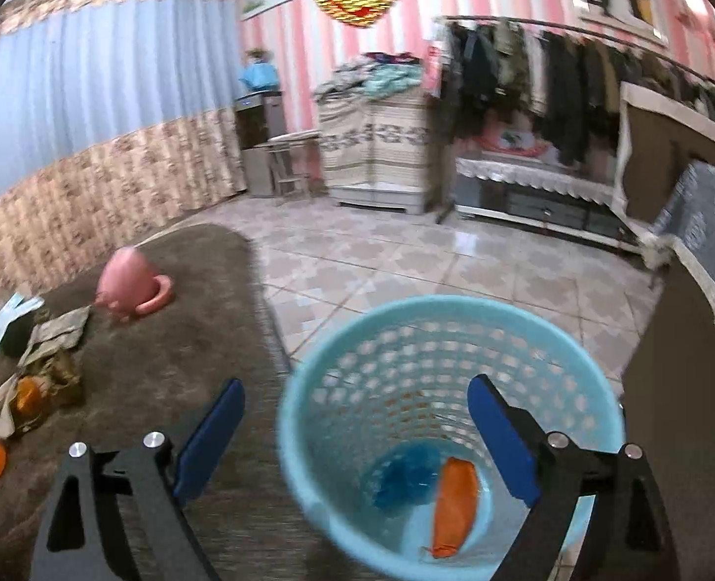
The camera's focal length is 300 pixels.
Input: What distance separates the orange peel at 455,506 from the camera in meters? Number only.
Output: 0.28
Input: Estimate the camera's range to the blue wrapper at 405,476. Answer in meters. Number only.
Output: 0.33
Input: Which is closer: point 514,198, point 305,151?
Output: point 514,198
